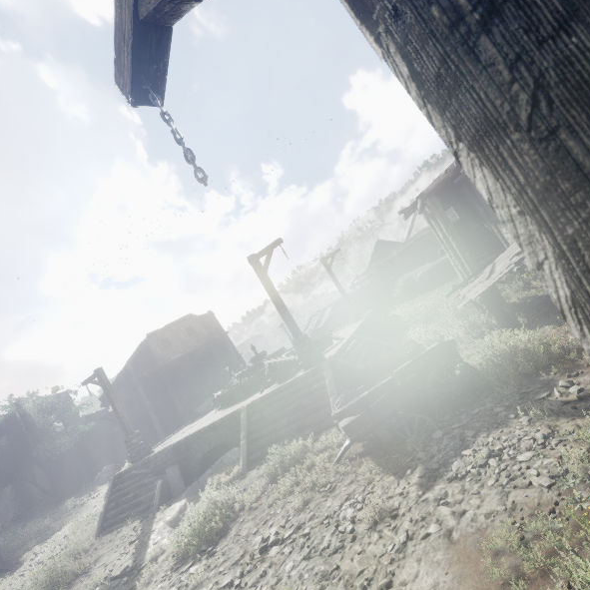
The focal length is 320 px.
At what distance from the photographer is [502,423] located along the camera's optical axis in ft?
16.8

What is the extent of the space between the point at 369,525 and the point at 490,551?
5.95 ft

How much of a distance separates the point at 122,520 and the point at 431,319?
15852 millimetres

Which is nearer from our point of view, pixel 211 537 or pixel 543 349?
pixel 543 349

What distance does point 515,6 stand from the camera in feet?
1.52

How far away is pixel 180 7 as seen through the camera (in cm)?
133

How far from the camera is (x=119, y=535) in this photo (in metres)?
11.6

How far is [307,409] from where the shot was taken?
398 inches

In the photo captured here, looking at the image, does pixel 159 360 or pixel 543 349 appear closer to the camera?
pixel 543 349

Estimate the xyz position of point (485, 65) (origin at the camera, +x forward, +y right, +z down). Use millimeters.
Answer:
(517, 316, -380)

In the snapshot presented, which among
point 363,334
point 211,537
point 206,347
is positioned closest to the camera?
point 211,537

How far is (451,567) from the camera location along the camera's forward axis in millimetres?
3405

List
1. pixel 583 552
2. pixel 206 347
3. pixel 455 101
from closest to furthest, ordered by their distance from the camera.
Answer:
pixel 455 101 → pixel 583 552 → pixel 206 347

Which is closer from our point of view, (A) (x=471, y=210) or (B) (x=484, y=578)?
(B) (x=484, y=578)

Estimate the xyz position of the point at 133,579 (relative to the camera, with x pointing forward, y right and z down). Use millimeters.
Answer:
(7559, -3723, 6566)

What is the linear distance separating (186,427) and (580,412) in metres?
17.9

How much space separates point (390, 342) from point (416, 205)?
6918 mm

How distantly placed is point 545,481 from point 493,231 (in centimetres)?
1500

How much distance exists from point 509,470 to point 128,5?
574cm

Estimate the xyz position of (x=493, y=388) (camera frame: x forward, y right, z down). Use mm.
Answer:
(6138, 3847, 1814)

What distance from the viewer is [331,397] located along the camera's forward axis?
31.6 ft

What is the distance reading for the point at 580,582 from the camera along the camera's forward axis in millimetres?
2420

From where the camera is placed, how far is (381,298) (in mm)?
34097
